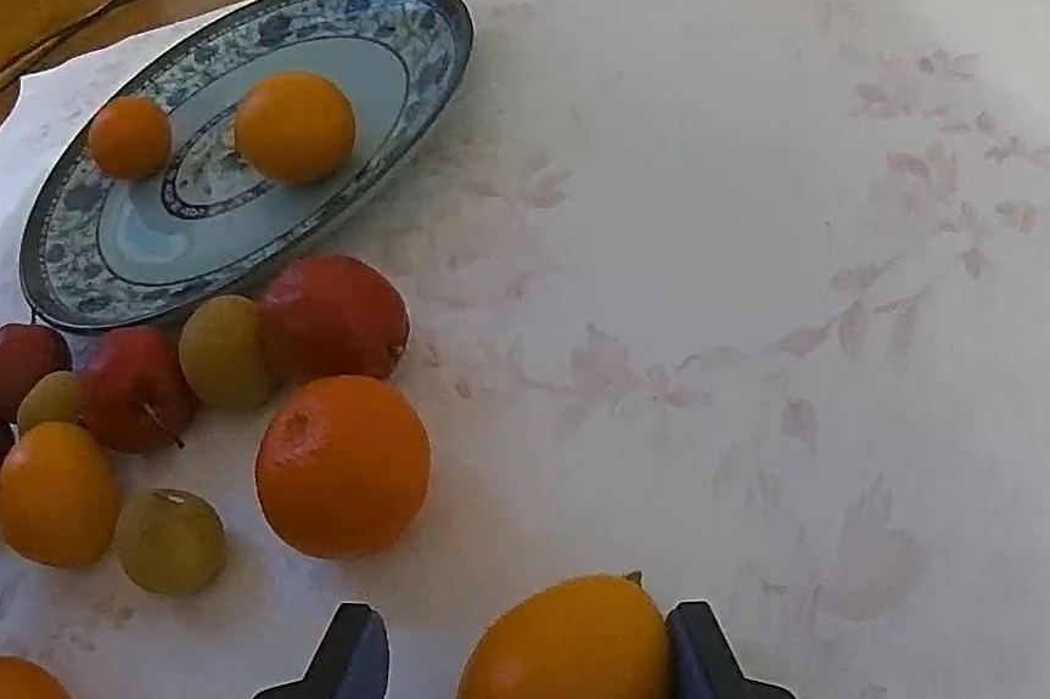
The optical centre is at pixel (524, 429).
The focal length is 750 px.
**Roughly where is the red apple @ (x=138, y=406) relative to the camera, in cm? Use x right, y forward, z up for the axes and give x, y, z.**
(-9.3, 16.3, 0.6)

